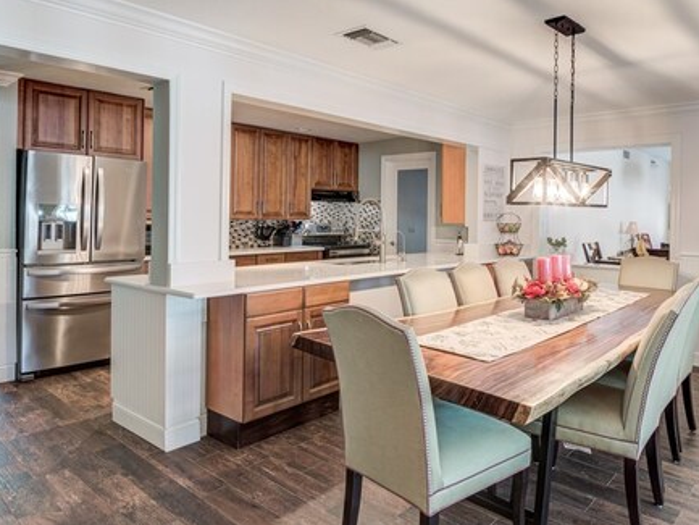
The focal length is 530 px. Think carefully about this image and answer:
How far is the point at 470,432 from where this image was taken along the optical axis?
1.98 metres

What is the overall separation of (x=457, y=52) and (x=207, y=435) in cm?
277

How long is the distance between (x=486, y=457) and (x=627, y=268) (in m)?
2.94

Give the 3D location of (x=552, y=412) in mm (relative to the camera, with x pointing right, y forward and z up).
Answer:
(840, 2140, -614)

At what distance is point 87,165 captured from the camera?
179 inches

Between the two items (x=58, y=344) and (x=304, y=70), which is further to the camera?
(x=58, y=344)

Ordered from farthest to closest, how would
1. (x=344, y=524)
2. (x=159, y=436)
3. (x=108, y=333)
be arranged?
(x=108, y=333), (x=159, y=436), (x=344, y=524)

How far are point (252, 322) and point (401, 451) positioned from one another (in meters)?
1.51

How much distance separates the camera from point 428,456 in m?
1.68

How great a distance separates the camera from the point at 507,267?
3.75 metres

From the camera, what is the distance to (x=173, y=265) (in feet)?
9.97

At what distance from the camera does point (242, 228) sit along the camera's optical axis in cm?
652

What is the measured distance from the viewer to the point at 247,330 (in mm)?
3060

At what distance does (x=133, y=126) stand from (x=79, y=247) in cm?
117

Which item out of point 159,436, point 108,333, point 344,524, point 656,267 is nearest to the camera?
point 344,524

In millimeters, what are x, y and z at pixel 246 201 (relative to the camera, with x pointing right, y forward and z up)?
(-1110, 5875, 687)

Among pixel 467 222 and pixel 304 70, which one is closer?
pixel 304 70

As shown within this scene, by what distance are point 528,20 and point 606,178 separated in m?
1.16

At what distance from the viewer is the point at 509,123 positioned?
5.40 metres

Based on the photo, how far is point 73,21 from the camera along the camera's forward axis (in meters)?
2.57

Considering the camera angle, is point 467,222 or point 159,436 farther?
point 467,222

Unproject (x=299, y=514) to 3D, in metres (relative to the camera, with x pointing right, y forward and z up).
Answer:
(-0.21, 2.43, -1.09)

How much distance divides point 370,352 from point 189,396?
5.86ft
